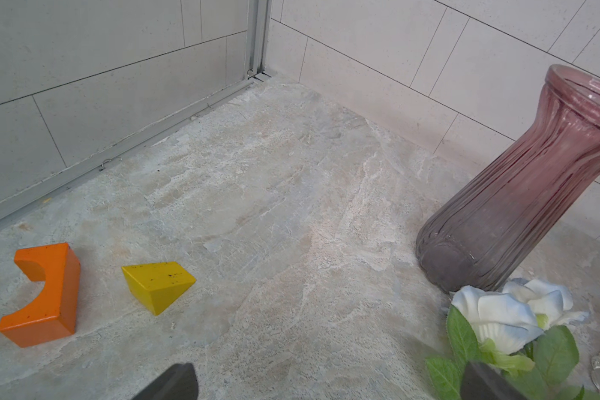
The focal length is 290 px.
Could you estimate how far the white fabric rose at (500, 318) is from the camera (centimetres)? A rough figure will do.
26 centimetres

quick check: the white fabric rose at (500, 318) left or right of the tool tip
Right

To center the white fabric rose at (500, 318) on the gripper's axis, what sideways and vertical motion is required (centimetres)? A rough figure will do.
15 centimetres to the right; 11 centimetres down

